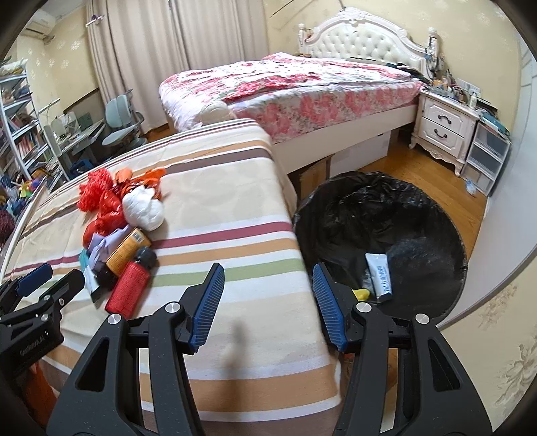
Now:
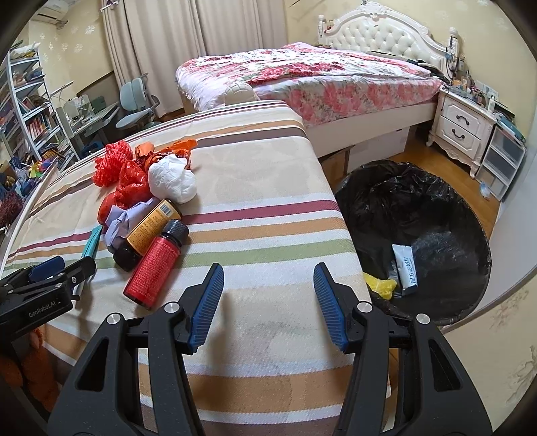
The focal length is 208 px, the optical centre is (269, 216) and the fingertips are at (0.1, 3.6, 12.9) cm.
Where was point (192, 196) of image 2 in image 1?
[159, 223]
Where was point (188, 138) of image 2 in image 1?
[160, 165]
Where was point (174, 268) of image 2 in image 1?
[145, 287]
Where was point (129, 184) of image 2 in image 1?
[108, 213]
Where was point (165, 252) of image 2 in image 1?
[137, 274]
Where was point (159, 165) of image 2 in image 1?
[130, 197]
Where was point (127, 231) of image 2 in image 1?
[107, 256]
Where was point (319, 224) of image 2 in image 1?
[269, 246]
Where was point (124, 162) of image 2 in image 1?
[103, 191]
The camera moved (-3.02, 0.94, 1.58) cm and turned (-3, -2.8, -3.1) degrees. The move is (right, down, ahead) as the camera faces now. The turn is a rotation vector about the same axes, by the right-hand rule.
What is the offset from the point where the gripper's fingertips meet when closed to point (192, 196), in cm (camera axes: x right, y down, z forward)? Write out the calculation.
Match in image 1: (159, 223)
Lens distortion: too large to triangulate
Depth ≈ 16.8 cm
Right of the camera ≈ -6.6 cm
Down from the camera ≈ -1.8 cm
From the fingertips = (right, down, depth) − fingertips = (-6.6, -1.8, 16.8) − (0.1, 3.6, 12.9) = (-6.7, -5.4, 3.9) cm
Between the fingers? no
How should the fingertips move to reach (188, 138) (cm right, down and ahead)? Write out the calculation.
Match in image 1: (160, 165)
Lens distortion: too large to triangulate
Depth ≈ 28.9 cm
Right of the camera ≈ -12.6 cm
Down from the camera ≈ -12.2 cm
From the fingertips = (right, down, depth) − fingertips = (-12.6, -12.2, 28.9) − (0.1, 3.6, 12.9) = (-12.7, -15.8, 16.0) cm
Between the fingers? no
